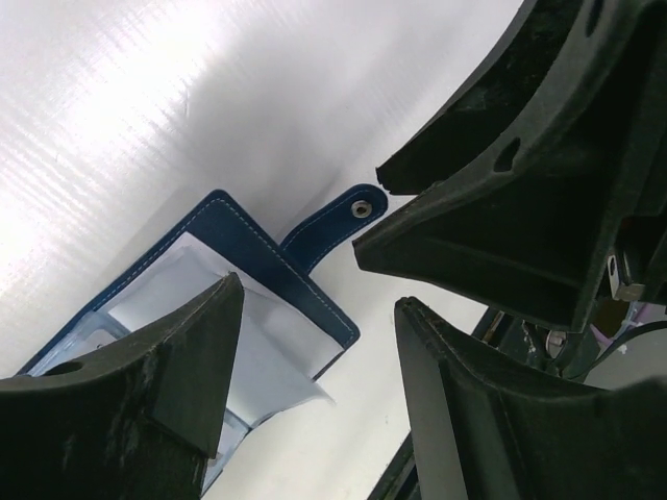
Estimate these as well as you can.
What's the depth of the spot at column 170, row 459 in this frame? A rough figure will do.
87 mm
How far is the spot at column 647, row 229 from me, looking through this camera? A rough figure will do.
114 mm
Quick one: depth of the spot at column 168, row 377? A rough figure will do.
86 mm
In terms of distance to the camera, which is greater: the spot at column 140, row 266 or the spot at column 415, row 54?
the spot at column 415, row 54
